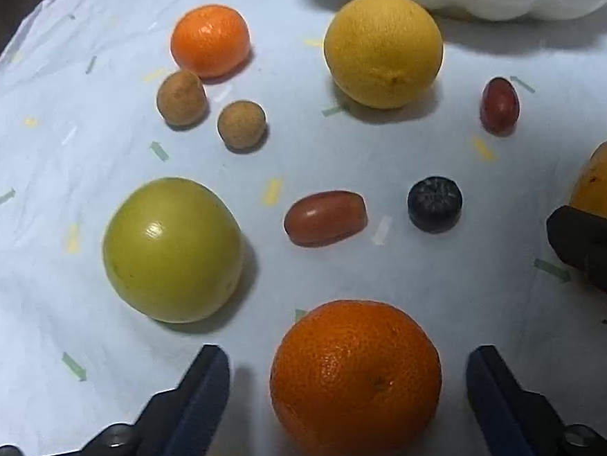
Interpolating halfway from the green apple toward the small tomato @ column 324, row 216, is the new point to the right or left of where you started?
right
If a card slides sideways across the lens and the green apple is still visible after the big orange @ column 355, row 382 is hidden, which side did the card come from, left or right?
right
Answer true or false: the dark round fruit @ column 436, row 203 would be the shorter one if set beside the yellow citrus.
true
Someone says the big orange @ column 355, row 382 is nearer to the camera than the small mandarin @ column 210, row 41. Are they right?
yes
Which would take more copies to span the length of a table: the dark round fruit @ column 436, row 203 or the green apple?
the dark round fruit
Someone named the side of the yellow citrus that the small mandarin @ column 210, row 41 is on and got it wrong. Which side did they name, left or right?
right
